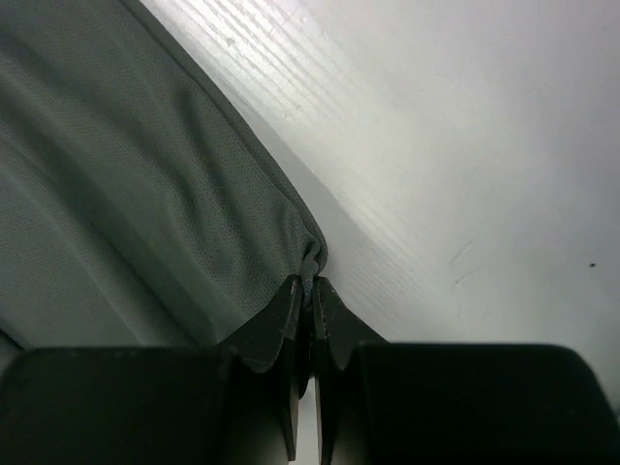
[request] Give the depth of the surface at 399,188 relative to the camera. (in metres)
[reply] 0.172
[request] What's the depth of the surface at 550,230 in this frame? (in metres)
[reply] 0.177
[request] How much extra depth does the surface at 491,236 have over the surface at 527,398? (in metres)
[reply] 0.146
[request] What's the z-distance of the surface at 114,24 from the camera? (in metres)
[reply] 0.154
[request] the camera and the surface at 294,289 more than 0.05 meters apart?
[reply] Yes.
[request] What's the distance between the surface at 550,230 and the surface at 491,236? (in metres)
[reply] 0.028
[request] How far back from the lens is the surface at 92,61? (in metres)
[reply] 0.157
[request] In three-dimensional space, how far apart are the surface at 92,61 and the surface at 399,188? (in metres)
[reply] 0.141
